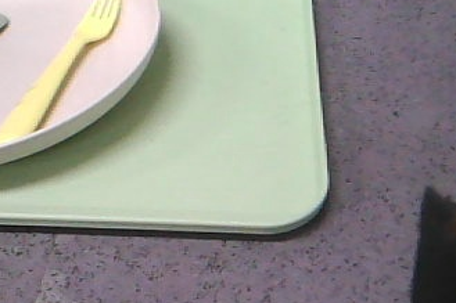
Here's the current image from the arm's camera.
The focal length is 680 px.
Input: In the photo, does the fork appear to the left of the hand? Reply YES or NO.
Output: YES.
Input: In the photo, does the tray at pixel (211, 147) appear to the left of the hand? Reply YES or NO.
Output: NO.
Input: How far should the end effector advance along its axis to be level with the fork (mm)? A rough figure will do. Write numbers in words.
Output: Three hundred seventy-five millimetres.
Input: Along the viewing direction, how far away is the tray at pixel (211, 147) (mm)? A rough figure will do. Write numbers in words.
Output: Three hundred ninety-six millimetres.
